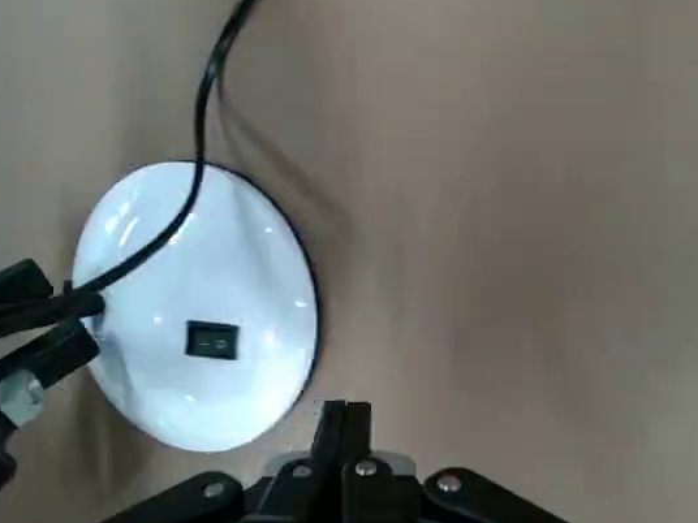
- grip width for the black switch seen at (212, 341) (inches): 0.6
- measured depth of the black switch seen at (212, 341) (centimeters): 23.0
